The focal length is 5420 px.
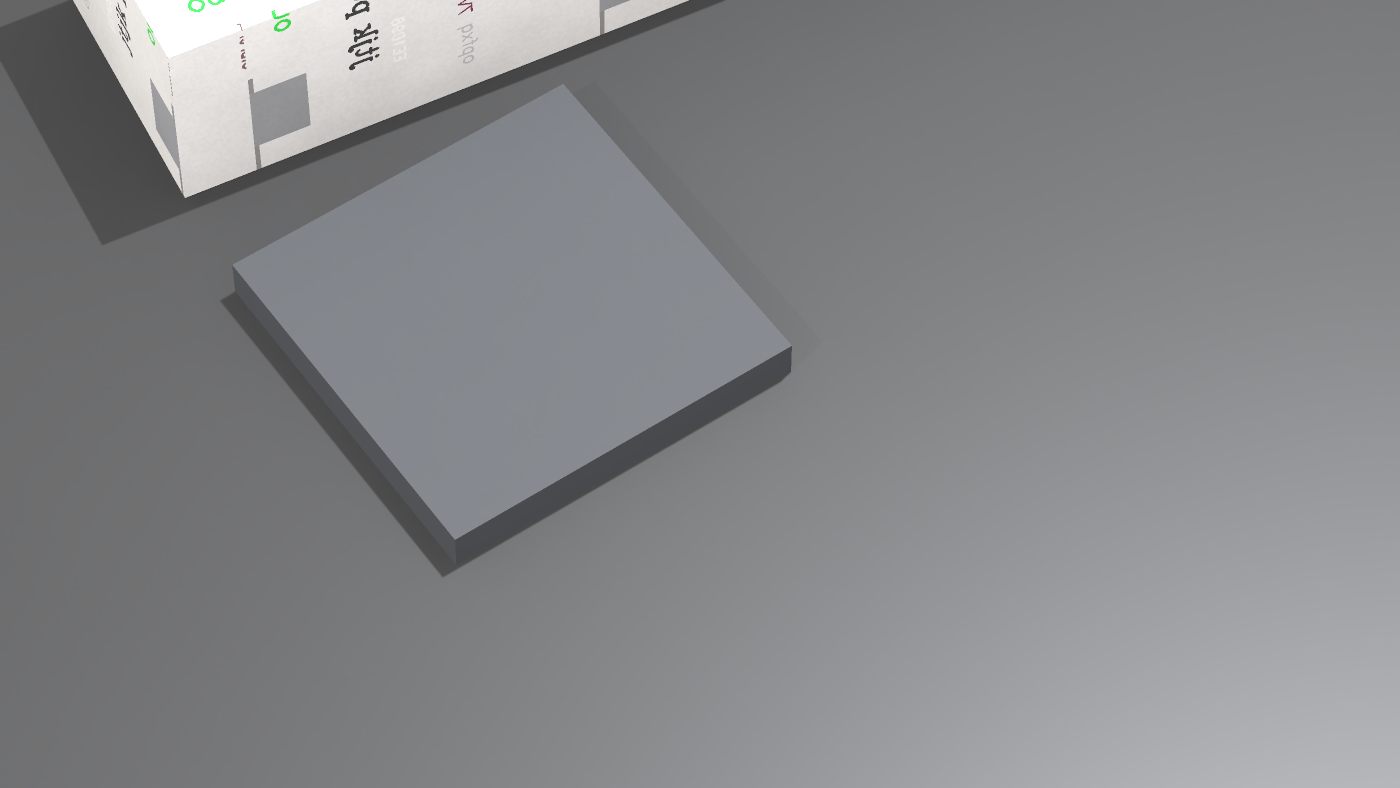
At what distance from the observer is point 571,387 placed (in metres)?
0.865

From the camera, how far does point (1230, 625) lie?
0.849m

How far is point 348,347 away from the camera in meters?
0.869

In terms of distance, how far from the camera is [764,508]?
33.89 inches

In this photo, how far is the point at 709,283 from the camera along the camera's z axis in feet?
2.876

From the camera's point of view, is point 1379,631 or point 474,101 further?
point 474,101

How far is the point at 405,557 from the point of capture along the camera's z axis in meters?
0.855

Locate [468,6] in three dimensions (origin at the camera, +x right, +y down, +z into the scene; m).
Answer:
(-0.038, -0.064, 0.891)

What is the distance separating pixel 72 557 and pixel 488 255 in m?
0.084

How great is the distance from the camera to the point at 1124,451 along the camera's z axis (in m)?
0.867

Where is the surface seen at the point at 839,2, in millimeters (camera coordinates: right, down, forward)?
(24, -66, 920)

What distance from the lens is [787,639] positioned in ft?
2.778

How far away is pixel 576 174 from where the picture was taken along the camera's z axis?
889mm

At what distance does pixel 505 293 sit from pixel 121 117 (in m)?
0.077

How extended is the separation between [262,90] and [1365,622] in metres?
0.198

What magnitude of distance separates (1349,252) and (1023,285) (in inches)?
2.14

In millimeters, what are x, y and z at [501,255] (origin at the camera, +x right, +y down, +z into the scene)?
(-32, -22, 880)

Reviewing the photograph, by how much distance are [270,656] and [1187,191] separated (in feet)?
0.569

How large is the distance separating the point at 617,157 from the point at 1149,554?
11.2 centimetres
